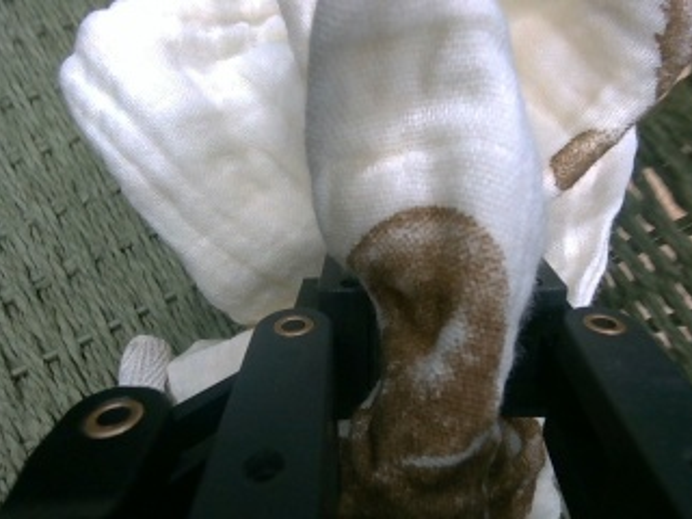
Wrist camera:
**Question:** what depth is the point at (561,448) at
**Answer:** ~7.2 centimeters

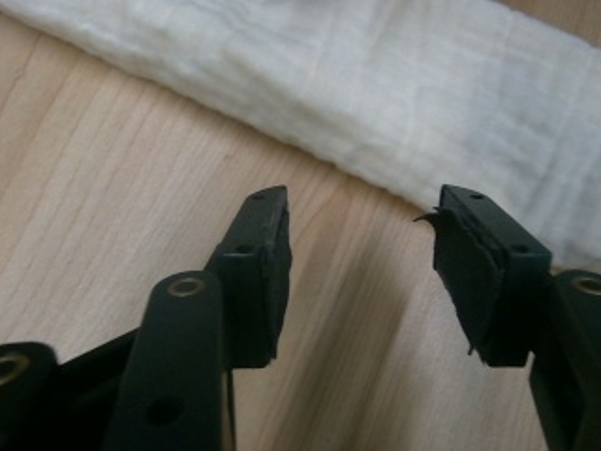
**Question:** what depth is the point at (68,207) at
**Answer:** ~12.9 centimeters

